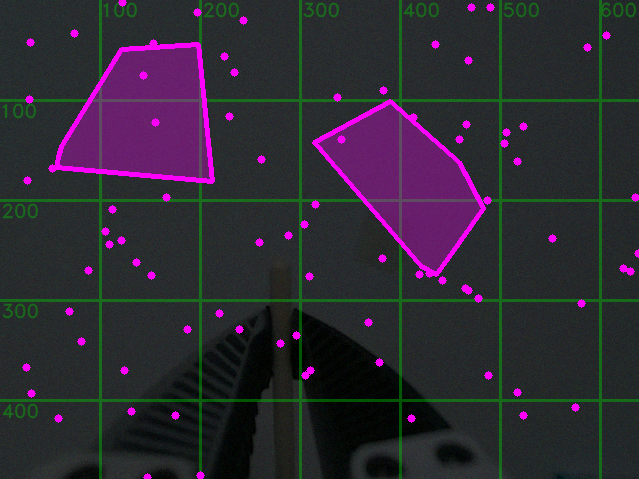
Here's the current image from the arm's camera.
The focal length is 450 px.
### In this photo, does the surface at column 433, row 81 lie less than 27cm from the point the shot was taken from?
no

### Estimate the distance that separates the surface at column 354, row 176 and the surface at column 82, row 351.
29cm

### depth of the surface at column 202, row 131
39cm

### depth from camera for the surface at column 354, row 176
42cm

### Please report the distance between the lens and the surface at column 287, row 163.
41cm

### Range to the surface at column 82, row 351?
41cm

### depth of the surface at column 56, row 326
40cm

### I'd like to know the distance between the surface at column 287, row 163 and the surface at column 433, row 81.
15cm

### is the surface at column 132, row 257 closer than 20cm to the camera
no

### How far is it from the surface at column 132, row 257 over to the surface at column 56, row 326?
9cm

